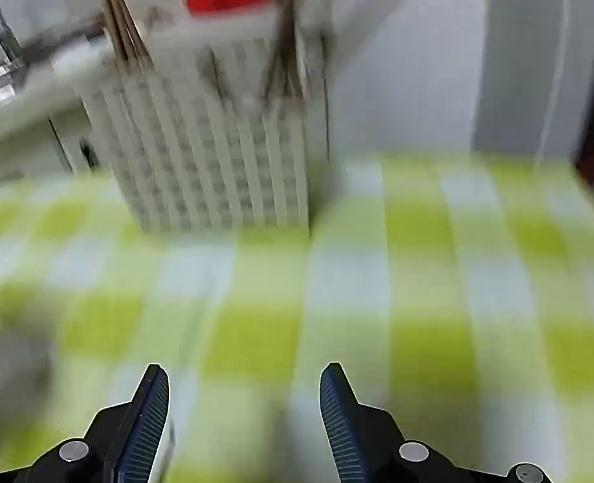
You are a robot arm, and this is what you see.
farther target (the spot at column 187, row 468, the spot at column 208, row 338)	the spot at column 208, row 338
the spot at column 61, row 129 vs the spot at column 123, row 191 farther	the spot at column 61, row 129
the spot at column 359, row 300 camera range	10.4 in
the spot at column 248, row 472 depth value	7.2 in
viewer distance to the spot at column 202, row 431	7.9 in
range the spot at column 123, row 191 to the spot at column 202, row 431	7.3 in
